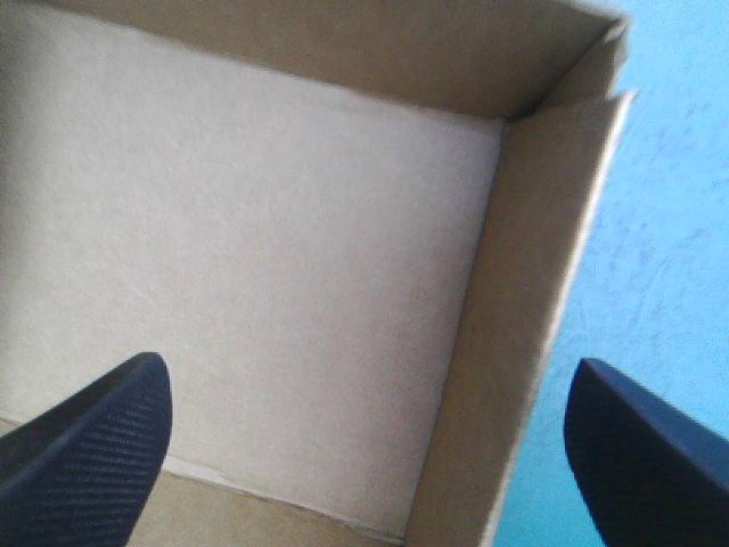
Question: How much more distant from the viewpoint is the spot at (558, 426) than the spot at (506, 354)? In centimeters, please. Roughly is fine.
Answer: Estimated 8 cm.

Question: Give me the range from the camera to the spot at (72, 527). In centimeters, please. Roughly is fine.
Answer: I'd say 8 cm.

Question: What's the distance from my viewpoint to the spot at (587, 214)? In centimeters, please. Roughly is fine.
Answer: It's about 12 cm away.

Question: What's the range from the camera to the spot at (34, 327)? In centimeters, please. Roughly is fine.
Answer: I'd say 25 cm.

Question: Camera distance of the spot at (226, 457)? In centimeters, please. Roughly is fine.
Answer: Maybe 25 cm.

